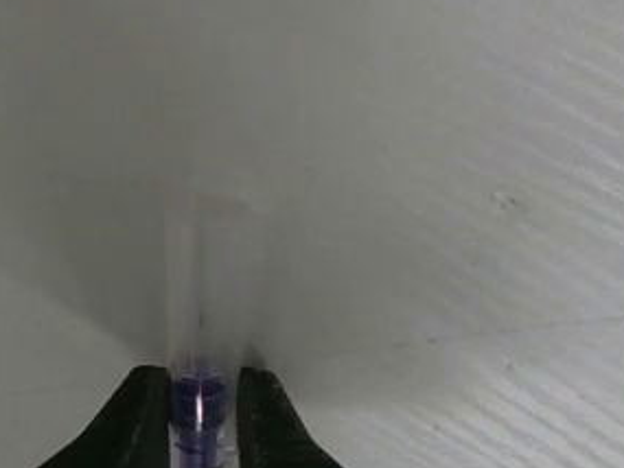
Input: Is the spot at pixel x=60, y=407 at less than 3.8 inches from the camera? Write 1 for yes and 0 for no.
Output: 0
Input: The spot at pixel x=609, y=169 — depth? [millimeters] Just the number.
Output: 126
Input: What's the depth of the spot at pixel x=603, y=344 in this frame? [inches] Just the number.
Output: 5.3
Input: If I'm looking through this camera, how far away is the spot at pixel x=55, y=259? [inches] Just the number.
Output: 5.8
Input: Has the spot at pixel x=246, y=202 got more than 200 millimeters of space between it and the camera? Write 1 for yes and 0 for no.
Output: 0
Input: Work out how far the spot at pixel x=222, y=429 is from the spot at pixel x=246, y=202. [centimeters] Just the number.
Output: 4.2
